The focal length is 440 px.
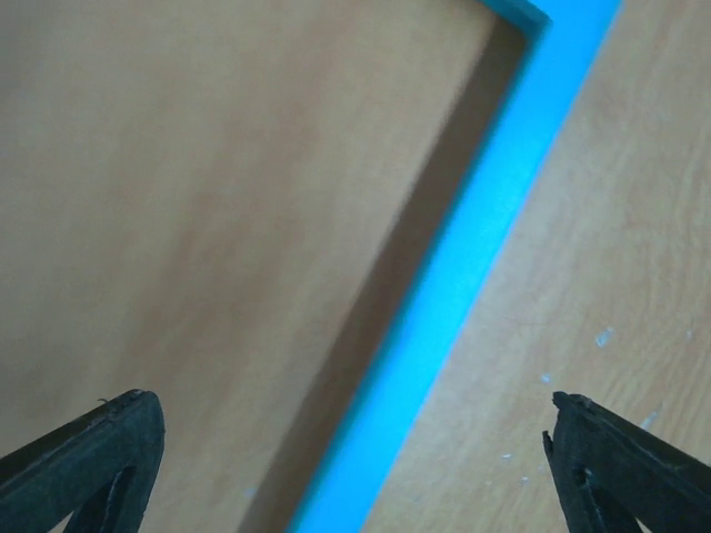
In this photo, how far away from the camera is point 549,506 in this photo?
178 mm

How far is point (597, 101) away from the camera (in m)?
0.165

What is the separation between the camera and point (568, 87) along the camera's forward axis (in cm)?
14.2

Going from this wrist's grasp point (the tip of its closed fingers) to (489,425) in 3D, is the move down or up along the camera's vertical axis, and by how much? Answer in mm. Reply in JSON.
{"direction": "down", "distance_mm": 29}

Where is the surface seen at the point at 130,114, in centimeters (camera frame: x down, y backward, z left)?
(-4.5, -13.1, 6.7)

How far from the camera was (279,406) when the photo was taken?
0.149 meters

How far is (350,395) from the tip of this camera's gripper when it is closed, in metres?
0.060

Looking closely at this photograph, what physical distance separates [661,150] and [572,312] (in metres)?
0.075

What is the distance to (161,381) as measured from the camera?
140 millimetres

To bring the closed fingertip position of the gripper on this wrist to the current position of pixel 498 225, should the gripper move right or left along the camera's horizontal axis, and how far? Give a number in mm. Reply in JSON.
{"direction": "right", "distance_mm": 48}

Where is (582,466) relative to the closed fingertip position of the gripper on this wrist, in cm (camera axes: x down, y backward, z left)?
(0.4, 1.5, -4.2)

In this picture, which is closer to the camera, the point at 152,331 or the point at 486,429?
the point at 152,331

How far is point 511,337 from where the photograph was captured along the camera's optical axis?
16.6cm

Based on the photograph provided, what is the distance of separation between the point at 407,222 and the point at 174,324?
8.5 cm

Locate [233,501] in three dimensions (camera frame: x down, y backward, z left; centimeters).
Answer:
(8.2, -14.8, 4.1)

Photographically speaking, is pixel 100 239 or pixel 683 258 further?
pixel 683 258

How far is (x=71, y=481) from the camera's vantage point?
0.217ft

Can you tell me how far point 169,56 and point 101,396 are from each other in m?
0.108

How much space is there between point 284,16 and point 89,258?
0.097 metres

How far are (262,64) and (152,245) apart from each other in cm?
6.7

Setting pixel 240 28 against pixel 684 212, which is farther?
pixel 684 212

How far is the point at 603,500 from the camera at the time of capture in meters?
0.080

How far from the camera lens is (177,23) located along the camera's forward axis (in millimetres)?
131

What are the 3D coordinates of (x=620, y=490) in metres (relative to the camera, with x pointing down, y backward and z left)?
(0.036, -0.069, -0.043)

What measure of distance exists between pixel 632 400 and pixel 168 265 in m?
0.191
